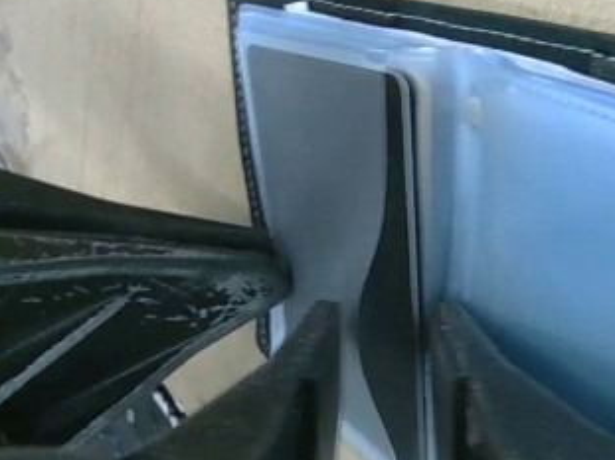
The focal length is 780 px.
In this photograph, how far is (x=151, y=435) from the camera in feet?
1.087

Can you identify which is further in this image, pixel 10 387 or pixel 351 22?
pixel 10 387

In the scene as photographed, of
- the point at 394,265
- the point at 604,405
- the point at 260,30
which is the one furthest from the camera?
the point at 260,30

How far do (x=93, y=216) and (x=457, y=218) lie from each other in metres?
0.084

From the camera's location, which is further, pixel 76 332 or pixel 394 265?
pixel 76 332

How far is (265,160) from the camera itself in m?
0.181

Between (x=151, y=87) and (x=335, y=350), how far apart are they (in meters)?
0.137

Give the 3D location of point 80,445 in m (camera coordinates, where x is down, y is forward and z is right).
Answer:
(0.050, 0.185, -0.052)

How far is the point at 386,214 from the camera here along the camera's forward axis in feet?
0.478

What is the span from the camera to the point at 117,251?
0.168 meters

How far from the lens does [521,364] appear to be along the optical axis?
13.0cm

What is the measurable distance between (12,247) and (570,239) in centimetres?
10.8

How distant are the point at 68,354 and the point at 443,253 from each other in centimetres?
8.9

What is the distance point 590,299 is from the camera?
4.47 inches

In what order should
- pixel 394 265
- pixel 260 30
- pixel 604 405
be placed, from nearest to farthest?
pixel 604 405, pixel 394 265, pixel 260 30

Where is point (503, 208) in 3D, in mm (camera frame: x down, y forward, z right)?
(-4, 125, 32)

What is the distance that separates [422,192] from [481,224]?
0.013 metres

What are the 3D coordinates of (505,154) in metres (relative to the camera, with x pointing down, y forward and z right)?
(-0.012, 0.122, 0.032)

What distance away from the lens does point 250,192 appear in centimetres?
19.9

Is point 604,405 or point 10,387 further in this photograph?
point 10,387

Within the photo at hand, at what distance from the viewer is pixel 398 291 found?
0.149 metres

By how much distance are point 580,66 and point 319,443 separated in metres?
0.068

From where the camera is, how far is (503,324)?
5.19 inches
